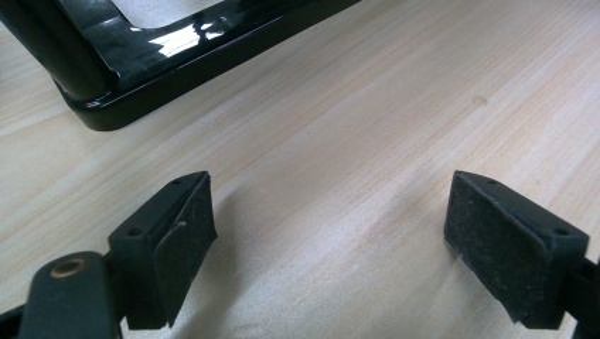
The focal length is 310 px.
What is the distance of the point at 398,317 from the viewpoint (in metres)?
0.09

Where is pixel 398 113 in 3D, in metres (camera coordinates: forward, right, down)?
(0.128, 0.041, -0.023)

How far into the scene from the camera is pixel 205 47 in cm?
12.9

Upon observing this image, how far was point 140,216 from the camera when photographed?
0.213 ft

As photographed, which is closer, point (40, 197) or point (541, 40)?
point (40, 197)

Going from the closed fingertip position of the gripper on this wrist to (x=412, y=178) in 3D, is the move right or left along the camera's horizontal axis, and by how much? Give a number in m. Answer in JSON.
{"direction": "right", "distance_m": 0.032}

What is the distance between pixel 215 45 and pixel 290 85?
0.117ft

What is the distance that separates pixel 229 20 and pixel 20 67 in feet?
0.32

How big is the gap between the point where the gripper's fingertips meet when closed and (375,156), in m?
0.02

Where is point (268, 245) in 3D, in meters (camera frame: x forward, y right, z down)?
(0.102, -0.011, 0.025)

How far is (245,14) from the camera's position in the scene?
0.14m

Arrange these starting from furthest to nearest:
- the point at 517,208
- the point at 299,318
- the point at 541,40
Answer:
1. the point at 541,40
2. the point at 299,318
3. the point at 517,208

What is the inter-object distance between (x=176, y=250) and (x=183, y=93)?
8.4 cm

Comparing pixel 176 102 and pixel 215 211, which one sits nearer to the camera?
pixel 215 211

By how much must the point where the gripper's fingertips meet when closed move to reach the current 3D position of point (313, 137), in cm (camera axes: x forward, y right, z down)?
(0.9, -0.4, -2.0)

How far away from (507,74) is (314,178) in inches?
4.08

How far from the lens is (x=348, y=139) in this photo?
0.400ft

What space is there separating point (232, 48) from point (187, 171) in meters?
0.06

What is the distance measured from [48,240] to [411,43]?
16.8cm

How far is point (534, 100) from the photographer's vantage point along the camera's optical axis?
131mm

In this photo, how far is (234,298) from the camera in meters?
0.09

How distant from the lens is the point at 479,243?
0.08m

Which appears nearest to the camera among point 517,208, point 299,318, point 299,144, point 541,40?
point 517,208

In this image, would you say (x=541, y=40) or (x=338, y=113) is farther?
(x=541, y=40)

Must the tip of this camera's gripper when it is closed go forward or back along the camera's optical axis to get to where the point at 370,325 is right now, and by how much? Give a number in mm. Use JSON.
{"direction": "back", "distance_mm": 23}

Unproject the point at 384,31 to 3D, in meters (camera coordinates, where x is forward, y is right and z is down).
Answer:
(0.152, 0.042, -0.069)

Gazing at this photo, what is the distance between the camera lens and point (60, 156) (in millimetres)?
117
